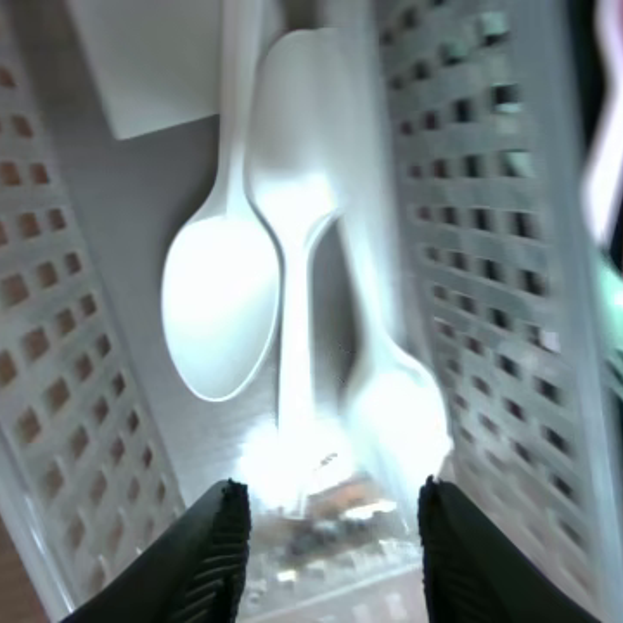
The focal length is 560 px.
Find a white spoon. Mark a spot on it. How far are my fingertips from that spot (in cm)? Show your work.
Where the fingertips would meet: at (321, 511), depth: about 9.5 cm
White spoon: at (291, 180), depth: about 17.7 cm
Forward = object depth - fingertip depth = 17.7 - 9.5 = 8.2 cm
Right of the fingertips: about -1.0 cm
Down from the fingertips: about -7.5 cm
Distance = sqrt(forward^2 + right^2 + down^2) = sqrt(8.2^2 + (-1.0)^2 + (-7.5)^2) = 11.2 cm
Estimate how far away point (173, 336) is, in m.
0.17
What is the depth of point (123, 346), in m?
0.19
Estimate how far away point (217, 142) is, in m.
0.18
